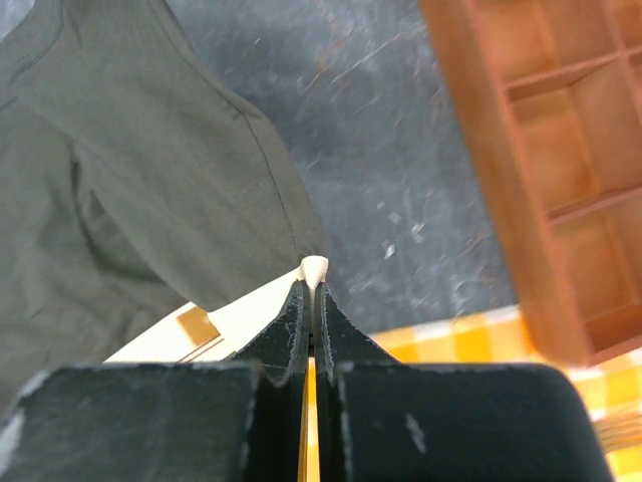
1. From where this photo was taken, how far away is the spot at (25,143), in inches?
Approximately 9.4 in.
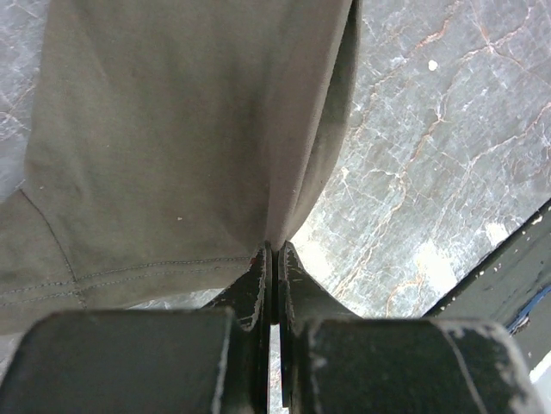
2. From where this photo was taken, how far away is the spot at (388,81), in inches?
Approximately 8.5 in.
